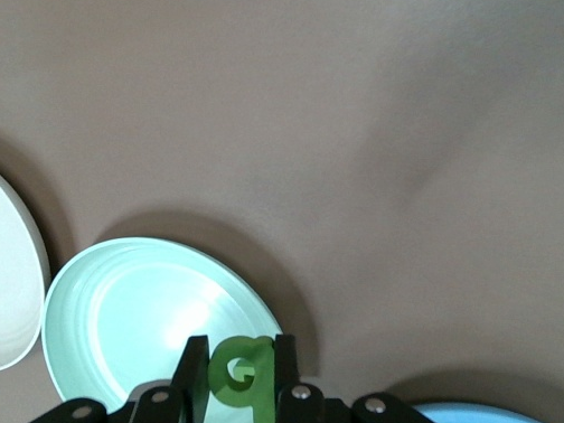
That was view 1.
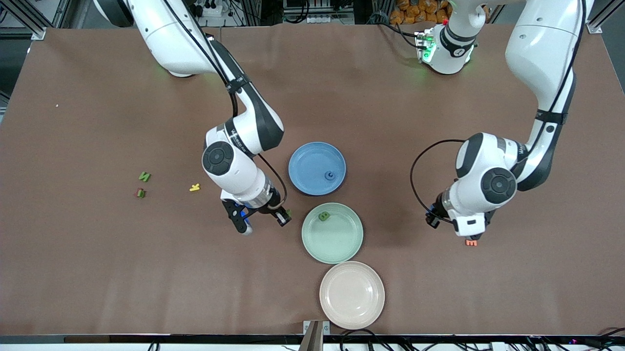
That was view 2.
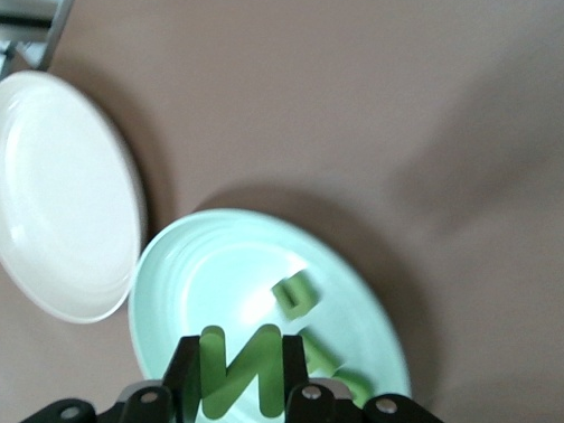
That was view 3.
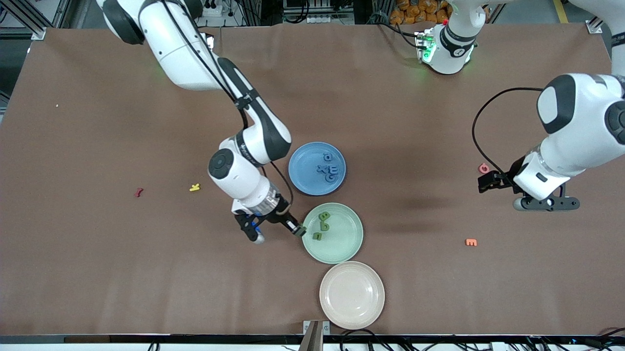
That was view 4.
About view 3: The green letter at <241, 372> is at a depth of 149 mm.
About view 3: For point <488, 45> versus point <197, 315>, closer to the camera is point <488, 45>.
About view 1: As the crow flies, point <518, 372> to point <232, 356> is 209 mm.
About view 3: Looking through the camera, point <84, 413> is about 108 mm away.
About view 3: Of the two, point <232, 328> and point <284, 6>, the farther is point <232, 328>.
